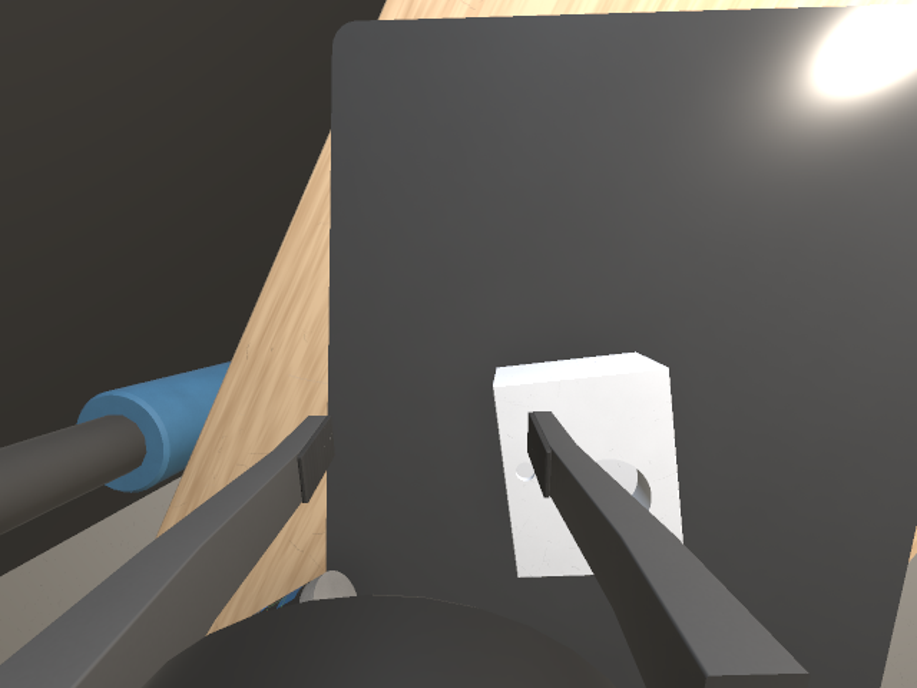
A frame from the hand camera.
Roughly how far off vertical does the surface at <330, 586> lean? ~0°
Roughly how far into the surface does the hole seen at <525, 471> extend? ~0.004 m
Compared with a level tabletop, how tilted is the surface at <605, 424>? ~0°
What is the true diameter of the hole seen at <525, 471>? ~0.012 m
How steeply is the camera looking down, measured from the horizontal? ~79°
